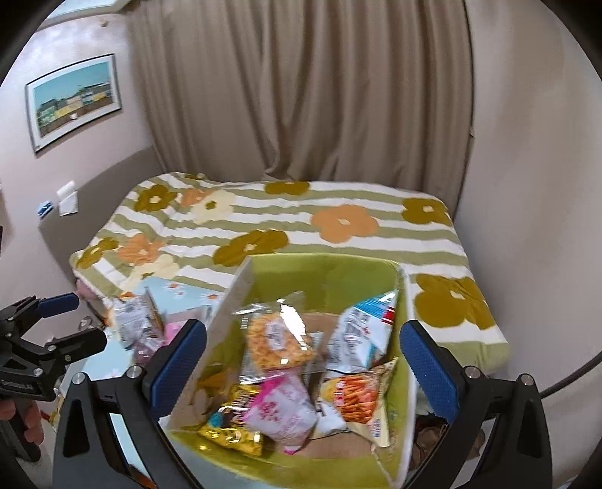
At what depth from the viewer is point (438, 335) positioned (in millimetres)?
478

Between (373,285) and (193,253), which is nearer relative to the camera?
(373,285)

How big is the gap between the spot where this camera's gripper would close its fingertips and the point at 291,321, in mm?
181

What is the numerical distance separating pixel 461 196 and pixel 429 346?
4.482ft

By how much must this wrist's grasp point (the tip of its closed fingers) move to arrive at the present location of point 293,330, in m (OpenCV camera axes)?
(-0.012, 0.059, 0.164)

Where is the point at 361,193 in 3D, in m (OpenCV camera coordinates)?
(0.306, -0.323, 1.121)

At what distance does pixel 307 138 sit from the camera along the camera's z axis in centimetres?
121.7

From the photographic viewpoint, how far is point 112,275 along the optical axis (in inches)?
30.25

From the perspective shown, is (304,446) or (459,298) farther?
(459,298)

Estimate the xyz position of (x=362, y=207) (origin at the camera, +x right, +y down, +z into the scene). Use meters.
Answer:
(0.290, -0.237, 1.048)

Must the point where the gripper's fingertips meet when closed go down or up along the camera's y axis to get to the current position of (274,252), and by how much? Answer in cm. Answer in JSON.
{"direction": "up", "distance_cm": 5.6}

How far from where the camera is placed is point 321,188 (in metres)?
1.195

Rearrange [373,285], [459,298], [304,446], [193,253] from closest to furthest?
[304,446] → [373,285] → [459,298] → [193,253]

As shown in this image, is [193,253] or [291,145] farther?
[291,145]

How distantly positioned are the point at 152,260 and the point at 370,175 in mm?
1276

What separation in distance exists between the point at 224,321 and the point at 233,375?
90 millimetres

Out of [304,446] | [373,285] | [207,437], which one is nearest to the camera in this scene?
[207,437]

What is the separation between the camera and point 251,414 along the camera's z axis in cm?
21.5

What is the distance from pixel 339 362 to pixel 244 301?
0.175m

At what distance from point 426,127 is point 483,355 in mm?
1169

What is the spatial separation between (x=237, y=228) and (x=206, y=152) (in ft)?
3.022

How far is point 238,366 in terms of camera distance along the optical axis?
0.329 m

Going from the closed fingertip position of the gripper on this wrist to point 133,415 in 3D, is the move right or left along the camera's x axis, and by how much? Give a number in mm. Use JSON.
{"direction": "left", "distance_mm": 52}

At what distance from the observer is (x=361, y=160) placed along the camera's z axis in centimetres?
126.0

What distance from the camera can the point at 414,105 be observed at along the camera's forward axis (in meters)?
0.920

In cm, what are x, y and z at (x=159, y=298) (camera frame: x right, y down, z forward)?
(-35.6, 10.3, 49.5)

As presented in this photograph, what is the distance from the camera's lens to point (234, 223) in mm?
1069
